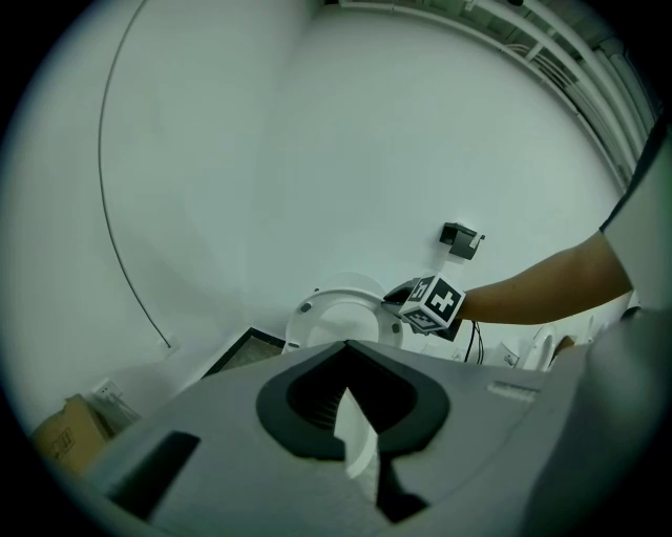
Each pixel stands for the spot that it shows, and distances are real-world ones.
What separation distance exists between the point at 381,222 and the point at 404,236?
0.13 meters

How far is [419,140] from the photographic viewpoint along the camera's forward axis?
552 mm

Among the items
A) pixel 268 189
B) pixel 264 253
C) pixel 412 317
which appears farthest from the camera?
pixel 264 253

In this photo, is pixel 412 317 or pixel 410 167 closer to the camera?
pixel 412 317

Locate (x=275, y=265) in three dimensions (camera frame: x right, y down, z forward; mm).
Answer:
(-351, -8, 852)

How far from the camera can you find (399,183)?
2.074ft

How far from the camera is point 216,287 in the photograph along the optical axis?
676 mm

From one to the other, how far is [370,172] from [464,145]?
0.49 meters

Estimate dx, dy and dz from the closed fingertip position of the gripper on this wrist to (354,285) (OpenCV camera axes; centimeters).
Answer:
(4.5, 0.8, 40.8)

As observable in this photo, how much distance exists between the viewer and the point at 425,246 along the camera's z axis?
70.0cm

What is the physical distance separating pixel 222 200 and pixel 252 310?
0.73 metres

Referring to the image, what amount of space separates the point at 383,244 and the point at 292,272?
0.50 meters

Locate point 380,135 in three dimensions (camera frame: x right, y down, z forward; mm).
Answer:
(188, -589, 576)

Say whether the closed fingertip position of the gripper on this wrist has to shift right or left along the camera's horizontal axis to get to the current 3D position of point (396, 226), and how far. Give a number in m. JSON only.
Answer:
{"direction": "right", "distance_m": 0.259}

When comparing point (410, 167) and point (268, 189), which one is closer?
point (410, 167)

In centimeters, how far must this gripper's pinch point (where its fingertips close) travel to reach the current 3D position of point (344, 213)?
67.5

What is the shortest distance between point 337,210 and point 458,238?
1.806ft

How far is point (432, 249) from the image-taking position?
0.70m

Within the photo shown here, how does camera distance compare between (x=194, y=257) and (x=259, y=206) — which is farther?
(x=259, y=206)

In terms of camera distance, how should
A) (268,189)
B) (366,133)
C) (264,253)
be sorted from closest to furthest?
1. (366,133)
2. (268,189)
3. (264,253)

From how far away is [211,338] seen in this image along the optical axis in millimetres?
679

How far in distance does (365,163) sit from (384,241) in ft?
1.22

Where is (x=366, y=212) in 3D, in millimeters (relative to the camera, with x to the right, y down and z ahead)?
(130, -251, 695)

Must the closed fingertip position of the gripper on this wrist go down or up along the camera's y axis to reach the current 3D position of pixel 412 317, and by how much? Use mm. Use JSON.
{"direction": "down", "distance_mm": 30}

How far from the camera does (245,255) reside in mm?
844

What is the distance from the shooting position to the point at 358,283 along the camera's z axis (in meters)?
0.52

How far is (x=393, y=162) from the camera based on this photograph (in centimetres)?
60.7
